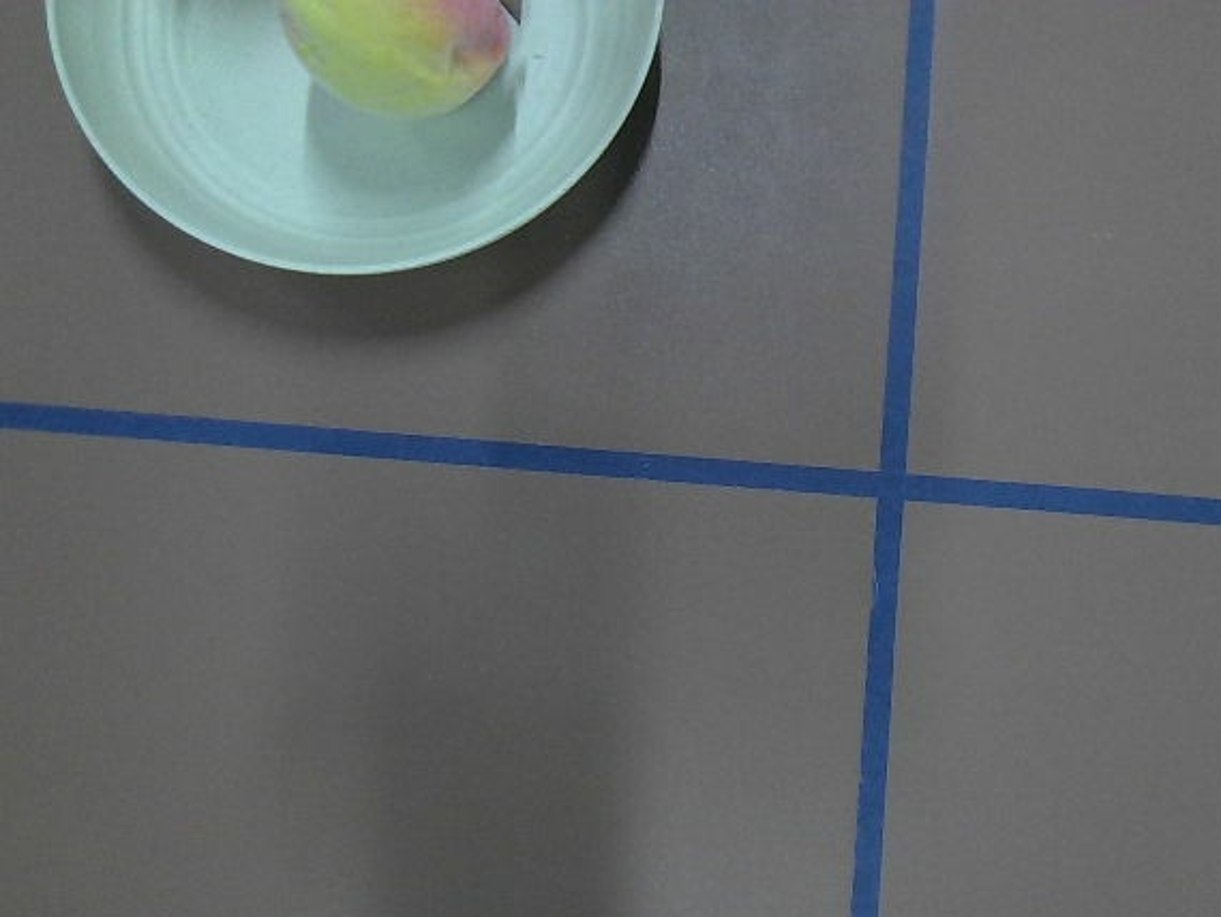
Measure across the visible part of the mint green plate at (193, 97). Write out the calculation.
Actual size ≈ 18.8 cm
Edge pixels: (88, 137), (611, 137)
Apparent size = 611 - 88 = 523 px
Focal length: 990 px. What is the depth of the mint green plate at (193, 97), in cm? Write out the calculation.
Distance from the camera = focal length × actual size / apparent size = 990 × 18.8 / 523 = 35.6 cm
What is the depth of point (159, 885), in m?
0.36
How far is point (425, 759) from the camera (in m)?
0.37
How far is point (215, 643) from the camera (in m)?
0.37
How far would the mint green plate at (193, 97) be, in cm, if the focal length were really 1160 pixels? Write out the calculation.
Distance from the camera = focal length × actual size / apparent size = 1160 × 18.8 / 523 = 41.7 cm
